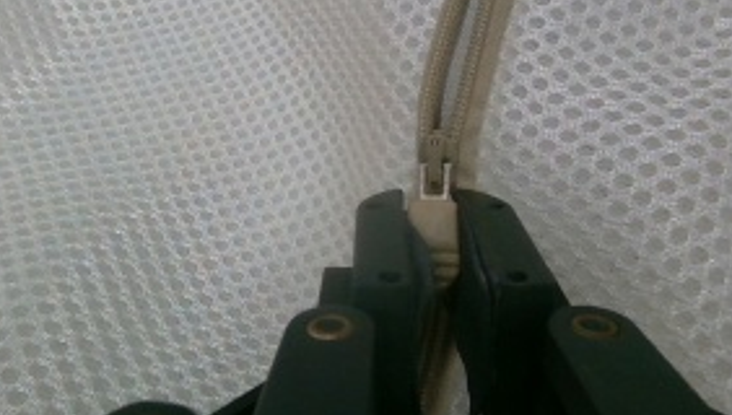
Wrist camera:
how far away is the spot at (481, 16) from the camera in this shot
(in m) 0.111 metres
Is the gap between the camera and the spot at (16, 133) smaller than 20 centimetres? yes
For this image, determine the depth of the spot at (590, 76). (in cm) 12.5 centimetres
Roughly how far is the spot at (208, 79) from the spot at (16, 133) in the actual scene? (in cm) 5.0 centimetres
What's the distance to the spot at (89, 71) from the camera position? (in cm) 15.4 centimetres
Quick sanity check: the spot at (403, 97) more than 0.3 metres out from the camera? no
